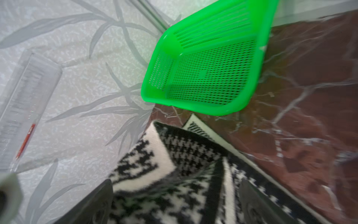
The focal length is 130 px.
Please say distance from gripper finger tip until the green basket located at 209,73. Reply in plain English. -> The separation between the fingertips and the green basket located at 209,73 measures 34.3 cm.
